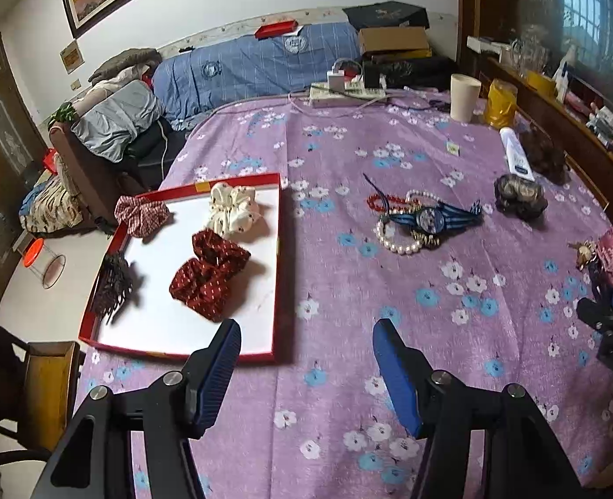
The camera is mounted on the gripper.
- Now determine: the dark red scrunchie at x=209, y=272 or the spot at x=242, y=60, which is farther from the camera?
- The spot at x=242, y=60.
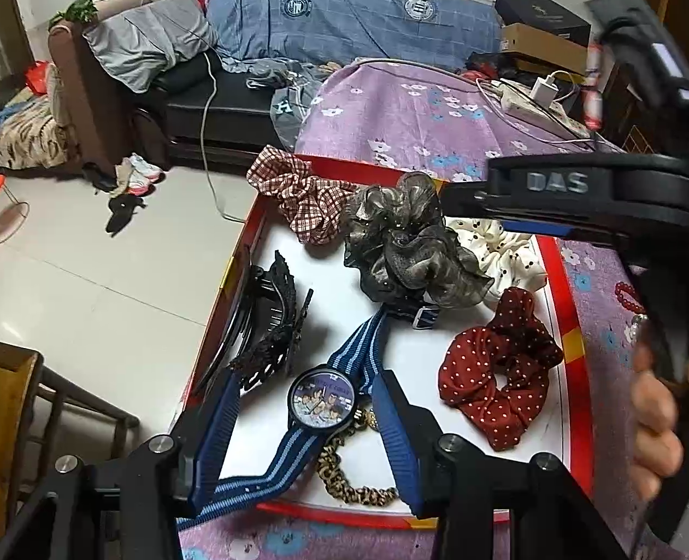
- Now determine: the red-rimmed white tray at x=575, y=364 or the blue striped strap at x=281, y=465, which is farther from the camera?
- The red-rimmed white tray.
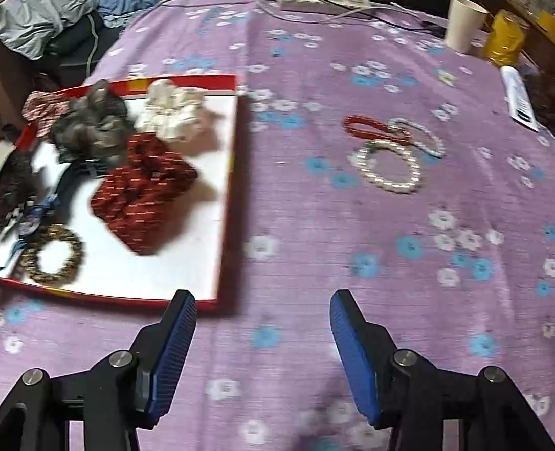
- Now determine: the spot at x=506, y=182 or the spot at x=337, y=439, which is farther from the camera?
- The spot at x=506, y=182.
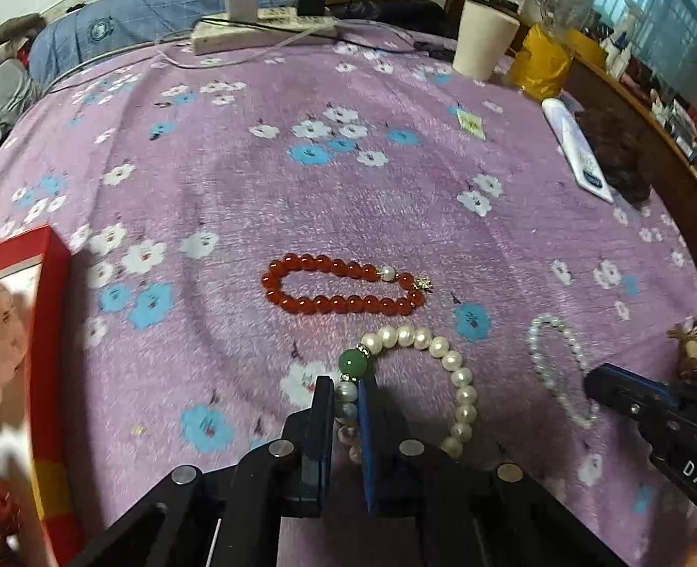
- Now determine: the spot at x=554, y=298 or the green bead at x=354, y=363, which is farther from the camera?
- The spot at x=554, y=298.
